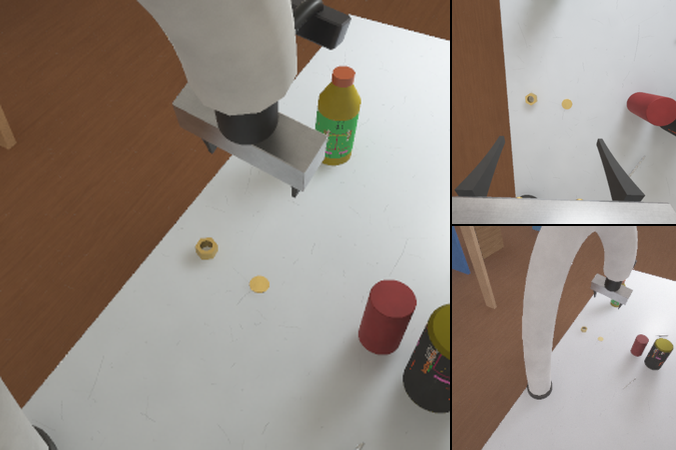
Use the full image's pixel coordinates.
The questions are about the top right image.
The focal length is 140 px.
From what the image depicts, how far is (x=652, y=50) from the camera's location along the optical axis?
29.2 cm

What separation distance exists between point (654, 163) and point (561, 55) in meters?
0.337

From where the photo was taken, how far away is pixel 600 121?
0.333 m

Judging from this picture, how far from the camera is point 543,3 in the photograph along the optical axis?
0.279m

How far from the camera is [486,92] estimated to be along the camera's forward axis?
1.012 meters

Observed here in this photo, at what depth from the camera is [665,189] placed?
36.6 centimetres

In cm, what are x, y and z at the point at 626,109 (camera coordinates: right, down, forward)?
(14.0, -0.5, 32.3)

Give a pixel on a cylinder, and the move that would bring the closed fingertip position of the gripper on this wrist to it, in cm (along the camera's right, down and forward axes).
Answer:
(653, 108), offset (15.8, -3.4, 10.1)

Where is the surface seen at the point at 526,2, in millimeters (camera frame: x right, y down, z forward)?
(-80, -230, 280)

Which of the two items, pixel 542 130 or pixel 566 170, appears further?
pixel 566 170

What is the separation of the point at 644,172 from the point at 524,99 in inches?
13.80

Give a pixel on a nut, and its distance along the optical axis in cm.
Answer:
[528,99], 32.1 cm

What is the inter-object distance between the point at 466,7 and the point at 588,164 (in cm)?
124.1

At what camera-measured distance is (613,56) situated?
0.298 meters

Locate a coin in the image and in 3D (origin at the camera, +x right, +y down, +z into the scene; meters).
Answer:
[567,104], at (0.006, -0.019, 0.325)

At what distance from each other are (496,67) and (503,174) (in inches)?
36.41

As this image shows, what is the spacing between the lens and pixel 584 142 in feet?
1.141

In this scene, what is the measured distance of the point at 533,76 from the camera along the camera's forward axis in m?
0.315
